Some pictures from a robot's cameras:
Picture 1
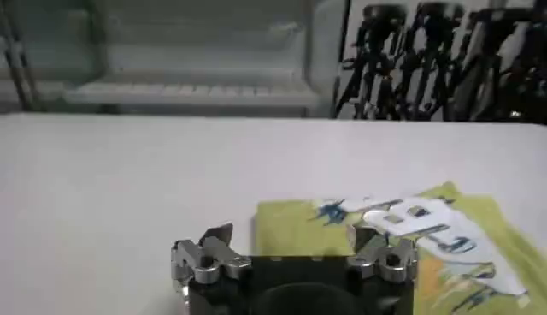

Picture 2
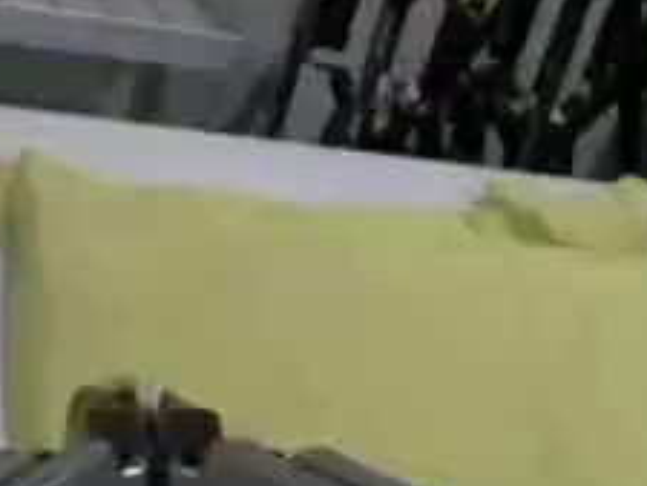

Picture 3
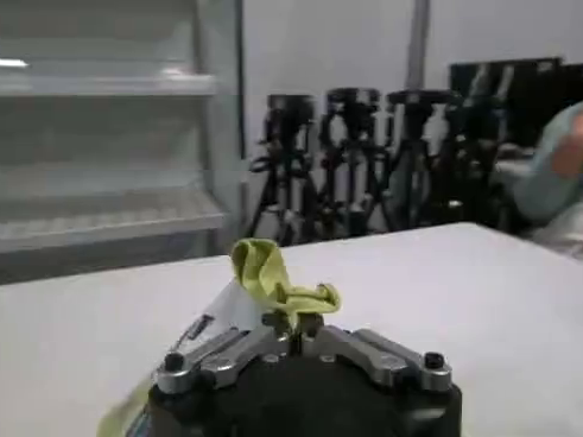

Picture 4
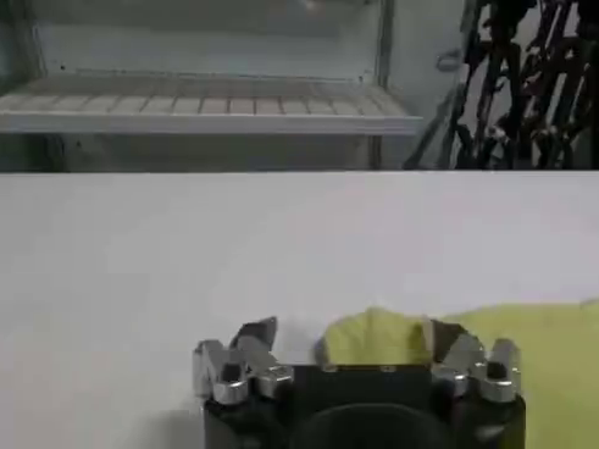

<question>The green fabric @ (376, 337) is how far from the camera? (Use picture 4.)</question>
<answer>It's 0.21 metres away.</answer>
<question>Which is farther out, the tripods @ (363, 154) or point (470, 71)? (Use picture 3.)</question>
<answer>Point (470, 71).</answer>
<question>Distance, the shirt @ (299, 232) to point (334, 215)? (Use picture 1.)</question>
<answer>Approximately 0.05 metres.</answer>
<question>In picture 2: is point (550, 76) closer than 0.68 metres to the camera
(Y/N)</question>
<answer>N</answer>
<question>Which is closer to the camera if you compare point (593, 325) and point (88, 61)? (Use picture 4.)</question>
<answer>Point (593, 325), I think.</answer>
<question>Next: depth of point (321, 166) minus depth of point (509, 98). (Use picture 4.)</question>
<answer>0.34 metres farther.</answer>
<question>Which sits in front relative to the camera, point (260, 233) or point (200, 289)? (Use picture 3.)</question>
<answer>That's point (200, 289).</answer>
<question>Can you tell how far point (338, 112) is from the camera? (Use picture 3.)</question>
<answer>Roughly 1.39 metres from the viewpoint.</answer>
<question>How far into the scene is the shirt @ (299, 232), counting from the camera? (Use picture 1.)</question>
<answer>Roughly 0.28 metres from the viewpoint.</answer>
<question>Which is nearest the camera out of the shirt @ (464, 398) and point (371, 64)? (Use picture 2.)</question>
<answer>It looks like the shirt @ (464, 398) is nearer.</answer>
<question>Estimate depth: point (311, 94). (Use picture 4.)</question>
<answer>Approximately 1.02 metres.</answer>
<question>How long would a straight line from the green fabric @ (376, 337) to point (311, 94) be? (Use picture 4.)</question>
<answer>About 0.89 metres, straight-line.</answer>
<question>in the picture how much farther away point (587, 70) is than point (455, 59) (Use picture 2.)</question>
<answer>About 0.39 metres.</answer>
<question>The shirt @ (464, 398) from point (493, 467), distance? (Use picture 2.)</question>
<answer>It comes to 0.04 metres.</answer>
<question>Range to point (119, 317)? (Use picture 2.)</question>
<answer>0.32 metres or so.</answer>
